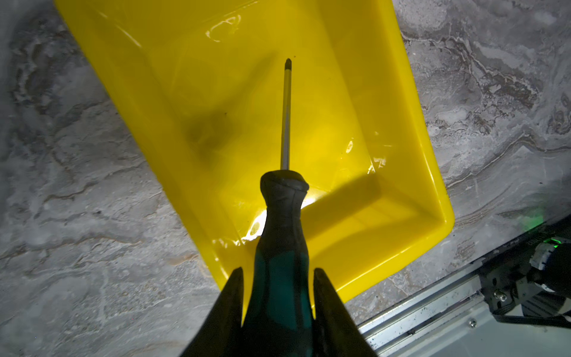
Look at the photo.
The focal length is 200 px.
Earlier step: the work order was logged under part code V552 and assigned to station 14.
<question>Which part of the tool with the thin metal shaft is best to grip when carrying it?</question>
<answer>Grip it by the thick handle, keeping the tip pointed away from anyone nearby.</answer>
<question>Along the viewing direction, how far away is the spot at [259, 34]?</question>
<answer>18.3cm, roughly.</answer>
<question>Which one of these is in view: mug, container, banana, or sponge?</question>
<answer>Container</answer>
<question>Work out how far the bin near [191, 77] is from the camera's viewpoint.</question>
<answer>I'd estimate 17.8cm.</answer>
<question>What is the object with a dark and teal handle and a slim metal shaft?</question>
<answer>It is a screwdriver.</answer>
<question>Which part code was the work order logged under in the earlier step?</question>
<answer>The work order was logged under part code V552.</answer>
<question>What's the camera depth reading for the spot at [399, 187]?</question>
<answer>19.0cm or so.</answer>
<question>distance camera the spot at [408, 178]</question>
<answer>Depth: 17.0cm.</answer>
